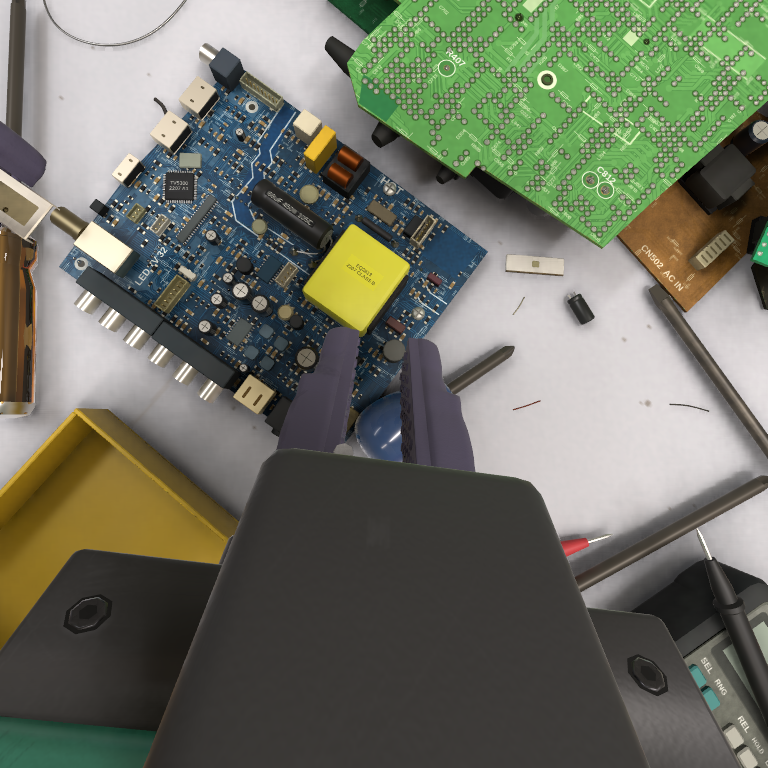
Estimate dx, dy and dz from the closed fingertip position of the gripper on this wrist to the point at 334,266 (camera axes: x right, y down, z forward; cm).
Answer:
(-2.0, -4.0, 3.0)

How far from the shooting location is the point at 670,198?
23.0 centimetres

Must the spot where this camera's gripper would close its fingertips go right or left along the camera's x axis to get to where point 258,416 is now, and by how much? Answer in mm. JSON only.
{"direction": "left", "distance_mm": 58}

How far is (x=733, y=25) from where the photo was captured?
0.663ft

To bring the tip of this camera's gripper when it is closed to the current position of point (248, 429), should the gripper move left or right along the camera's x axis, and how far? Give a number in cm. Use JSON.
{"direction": "left", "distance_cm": 6.2}

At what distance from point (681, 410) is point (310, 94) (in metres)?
0.240

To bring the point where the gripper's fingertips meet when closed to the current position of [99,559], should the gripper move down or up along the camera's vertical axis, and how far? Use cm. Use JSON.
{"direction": "down", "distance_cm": 3.4}

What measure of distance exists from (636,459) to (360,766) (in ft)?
0.766

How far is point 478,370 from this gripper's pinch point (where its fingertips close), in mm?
63

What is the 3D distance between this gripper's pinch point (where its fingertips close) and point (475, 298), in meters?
0.079

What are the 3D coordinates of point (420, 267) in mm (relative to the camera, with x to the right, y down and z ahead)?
(17, -55, 218)

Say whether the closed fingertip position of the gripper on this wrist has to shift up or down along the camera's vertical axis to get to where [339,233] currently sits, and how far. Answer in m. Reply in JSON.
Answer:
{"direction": "up", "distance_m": 0.060}

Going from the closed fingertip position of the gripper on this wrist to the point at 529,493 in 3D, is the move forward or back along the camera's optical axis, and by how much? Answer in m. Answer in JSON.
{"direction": "back", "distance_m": 0.119}

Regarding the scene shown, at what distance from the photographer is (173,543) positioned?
207mm

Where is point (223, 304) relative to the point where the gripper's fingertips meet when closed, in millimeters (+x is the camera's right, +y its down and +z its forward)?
(-71, -25, 39)

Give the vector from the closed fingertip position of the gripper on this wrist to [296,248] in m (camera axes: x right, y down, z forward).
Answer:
(-0.040, -0.052, 0.046)

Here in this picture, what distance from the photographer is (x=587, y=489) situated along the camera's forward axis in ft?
0.726

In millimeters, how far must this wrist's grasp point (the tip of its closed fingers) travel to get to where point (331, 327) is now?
53

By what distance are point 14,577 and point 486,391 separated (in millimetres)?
229

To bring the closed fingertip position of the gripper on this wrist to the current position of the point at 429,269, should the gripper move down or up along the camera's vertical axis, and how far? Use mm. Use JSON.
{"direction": "up", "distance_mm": 43}
